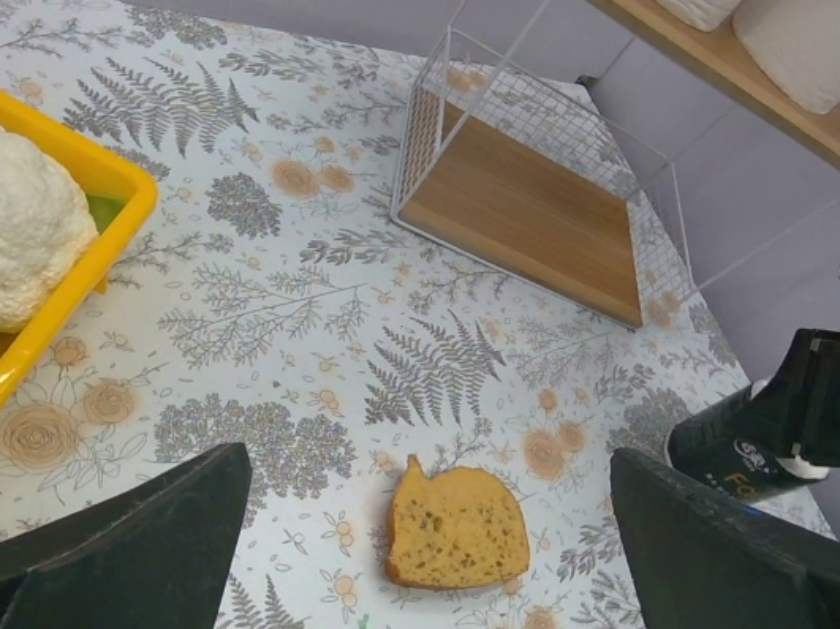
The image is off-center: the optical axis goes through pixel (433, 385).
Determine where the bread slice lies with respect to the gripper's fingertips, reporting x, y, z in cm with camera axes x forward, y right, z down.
(27.4, 1.8, 8.3)
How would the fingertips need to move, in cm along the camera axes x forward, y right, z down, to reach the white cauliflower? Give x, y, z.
(15.3, -20.5, -9.9)
